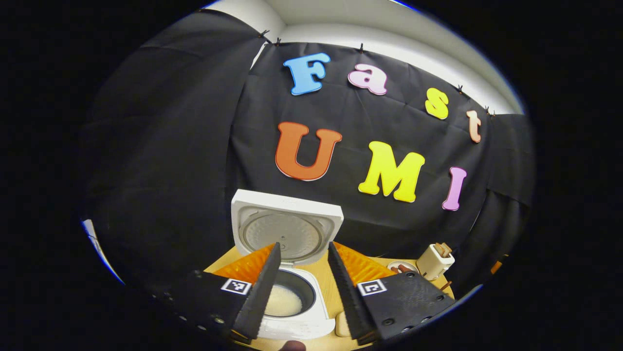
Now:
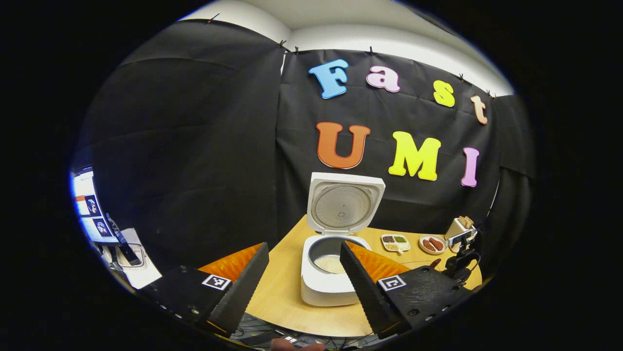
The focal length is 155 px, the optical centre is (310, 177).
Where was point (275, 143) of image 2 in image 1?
[229, 142]
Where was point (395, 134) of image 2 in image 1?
[372, 145]
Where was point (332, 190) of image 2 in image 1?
[264, 218]
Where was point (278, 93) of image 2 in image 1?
[243, 86]
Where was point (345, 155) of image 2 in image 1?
[307, 164]
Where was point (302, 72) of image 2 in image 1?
[276, 65]
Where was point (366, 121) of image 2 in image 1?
[339, 125]
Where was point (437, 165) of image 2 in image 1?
[417, 185]
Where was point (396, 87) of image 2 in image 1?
[382, 90]
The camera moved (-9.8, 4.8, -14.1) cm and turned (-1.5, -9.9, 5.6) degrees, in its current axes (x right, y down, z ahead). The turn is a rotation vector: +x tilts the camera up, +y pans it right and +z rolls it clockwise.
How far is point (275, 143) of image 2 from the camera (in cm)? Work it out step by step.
Same point in image 1: (229, 142)
Lens distortion: too large to triangulate
Estimated depth ≈ 93.1 cm
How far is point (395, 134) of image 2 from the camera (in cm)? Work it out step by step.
Same point in image 1: (372, 145)
Lens distortion: too large to triangulate
Estimated depth ≈ 77.4 cm
